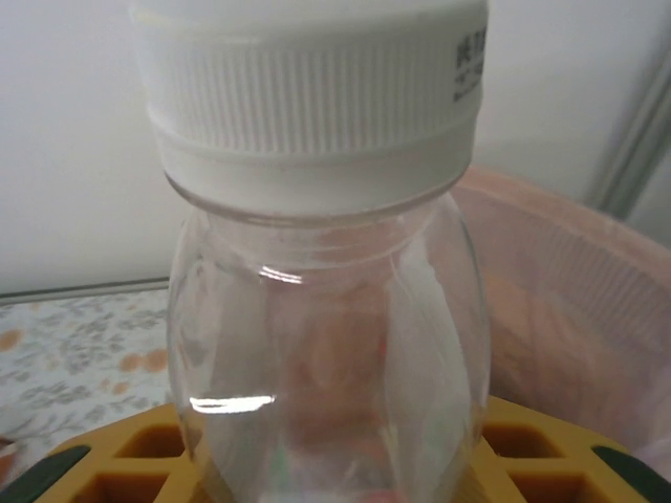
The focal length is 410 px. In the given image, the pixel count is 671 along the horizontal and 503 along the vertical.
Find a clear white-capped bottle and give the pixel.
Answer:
(325, 315)

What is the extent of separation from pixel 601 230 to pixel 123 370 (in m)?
0.602

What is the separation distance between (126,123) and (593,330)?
1.768 ft

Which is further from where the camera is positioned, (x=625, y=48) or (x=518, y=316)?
(x=625, y=48)

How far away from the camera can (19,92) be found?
46.8cm

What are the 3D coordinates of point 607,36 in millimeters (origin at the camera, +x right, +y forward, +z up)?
(296, 447, 234)

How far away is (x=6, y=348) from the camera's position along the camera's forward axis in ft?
2.076

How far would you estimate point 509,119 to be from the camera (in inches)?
20.63

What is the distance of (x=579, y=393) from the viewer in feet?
1.189

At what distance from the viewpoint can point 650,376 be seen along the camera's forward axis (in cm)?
28.5

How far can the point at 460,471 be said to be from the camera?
6.4 cm

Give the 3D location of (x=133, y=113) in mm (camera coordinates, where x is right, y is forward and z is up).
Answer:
(-243, 491, 164)

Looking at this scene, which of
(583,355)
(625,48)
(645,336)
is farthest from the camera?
(625,48)

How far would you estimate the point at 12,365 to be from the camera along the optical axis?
0.612 metres

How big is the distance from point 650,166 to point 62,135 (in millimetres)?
752

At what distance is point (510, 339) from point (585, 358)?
76 mm

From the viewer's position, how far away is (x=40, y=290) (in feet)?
2.439

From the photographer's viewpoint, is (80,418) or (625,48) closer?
(625,48)
